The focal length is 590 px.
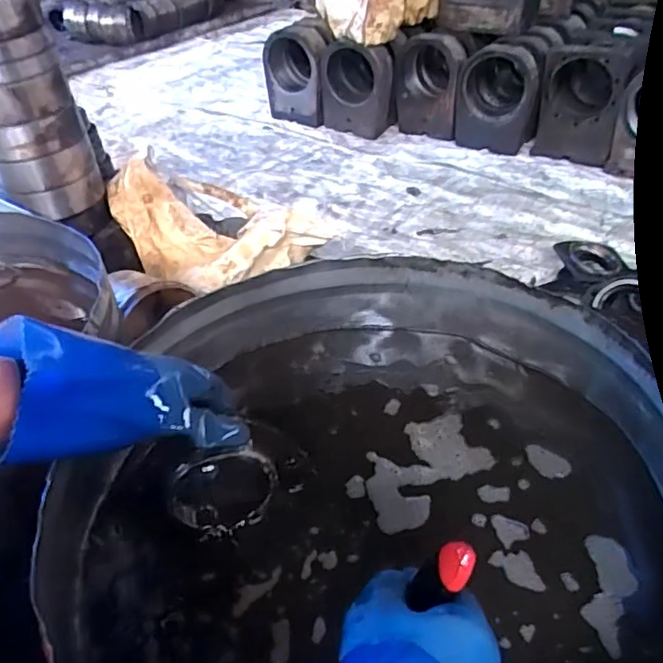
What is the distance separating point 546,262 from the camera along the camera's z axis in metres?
1.24

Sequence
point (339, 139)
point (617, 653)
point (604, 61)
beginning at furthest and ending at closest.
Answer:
point (339, 139)
point (604, 61)
point (617, 653)

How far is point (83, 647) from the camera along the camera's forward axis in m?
0.47

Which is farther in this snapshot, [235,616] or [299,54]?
[299,54]

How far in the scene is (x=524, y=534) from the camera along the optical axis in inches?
20.60

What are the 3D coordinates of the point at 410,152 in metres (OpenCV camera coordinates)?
(0.206, -0.466, 1.549)

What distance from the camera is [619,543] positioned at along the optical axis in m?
0.52

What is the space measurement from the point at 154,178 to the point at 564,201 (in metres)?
0.91

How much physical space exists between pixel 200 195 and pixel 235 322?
0.63m

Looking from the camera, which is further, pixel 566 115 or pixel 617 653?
pixel 566 115

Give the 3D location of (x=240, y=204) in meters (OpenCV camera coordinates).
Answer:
(-0.194, -0.270, 1.263)

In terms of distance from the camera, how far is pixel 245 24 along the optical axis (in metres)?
2.26

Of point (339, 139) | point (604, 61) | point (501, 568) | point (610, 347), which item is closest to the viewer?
point (501, 568)

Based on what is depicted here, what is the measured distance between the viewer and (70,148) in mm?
1032

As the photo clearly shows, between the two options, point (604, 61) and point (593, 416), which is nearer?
point (593, 416)

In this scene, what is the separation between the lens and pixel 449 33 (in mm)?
1483

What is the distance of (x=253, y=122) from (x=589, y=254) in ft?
3.29

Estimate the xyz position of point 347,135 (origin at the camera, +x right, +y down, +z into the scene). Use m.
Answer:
(0.042, -0.529, 1.608)

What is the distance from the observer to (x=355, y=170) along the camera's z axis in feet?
4.95

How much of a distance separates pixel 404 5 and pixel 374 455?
1.34 metres

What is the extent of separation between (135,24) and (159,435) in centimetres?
223.3

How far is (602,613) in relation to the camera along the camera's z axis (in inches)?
18.57

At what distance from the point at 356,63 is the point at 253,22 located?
937 millimetres
